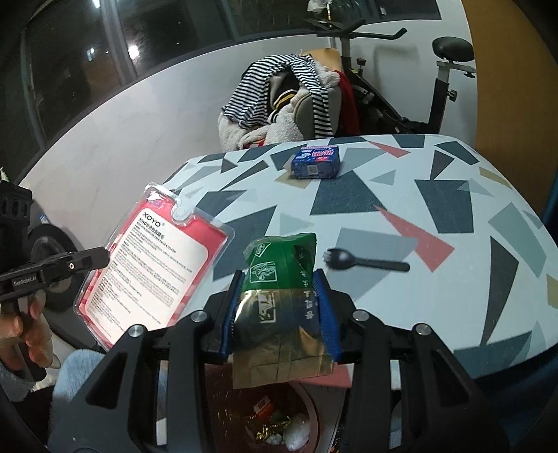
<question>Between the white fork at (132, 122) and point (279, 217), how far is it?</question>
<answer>I can't see the white fork here.</answer>
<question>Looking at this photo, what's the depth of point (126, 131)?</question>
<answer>roughly 0.88 metres</answer>
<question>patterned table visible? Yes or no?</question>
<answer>yes</answer>
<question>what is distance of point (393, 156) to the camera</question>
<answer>roughly 0.41 metres</answer>
